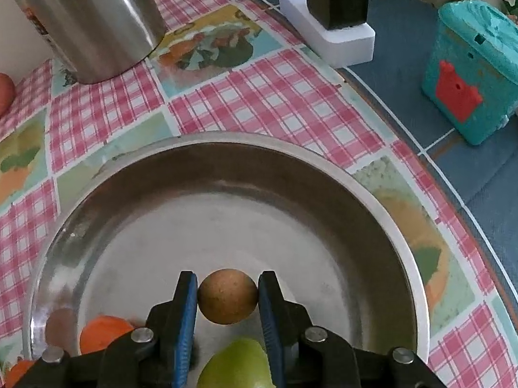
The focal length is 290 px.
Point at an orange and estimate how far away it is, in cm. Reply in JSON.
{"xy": [102, 330], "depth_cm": 14.1}
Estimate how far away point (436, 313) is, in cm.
12.8
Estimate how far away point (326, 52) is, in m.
0.203
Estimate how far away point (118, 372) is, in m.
0.062
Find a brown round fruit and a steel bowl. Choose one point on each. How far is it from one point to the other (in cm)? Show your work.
Brown round fruit: at (226, 291), depth: about 11.6 cm
Steel bowl: at (202, 203), depth: about 18.4 cm
Difference in the image plane: about 3.9 cm
Depth difference = 18.4 - 11.6 = 6.8 cm
Total distance = sqrt(difference in the image plane^2 + depth difference^2) = sqrt(3.9^2 + 6.8^2) = 7.8 cm
